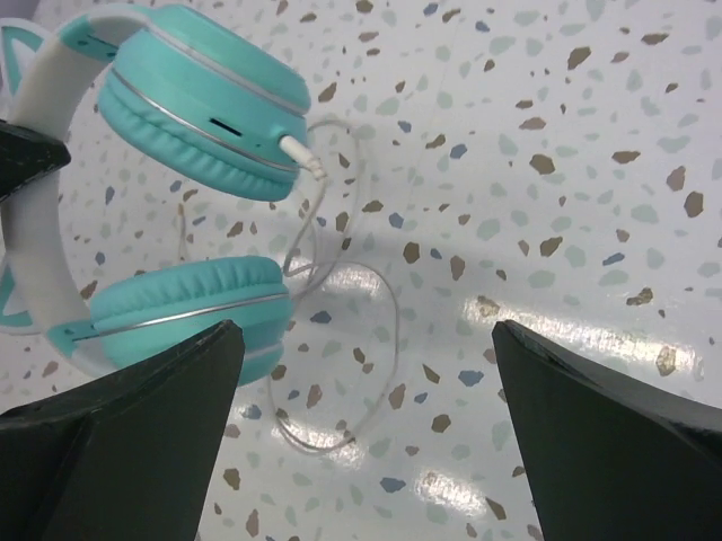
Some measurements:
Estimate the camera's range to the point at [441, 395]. 34.7 centimeters
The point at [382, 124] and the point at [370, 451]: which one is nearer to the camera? The point at [370, 451]
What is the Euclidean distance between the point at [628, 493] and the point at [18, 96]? 29.7 centimeters
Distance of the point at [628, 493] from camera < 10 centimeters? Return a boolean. True
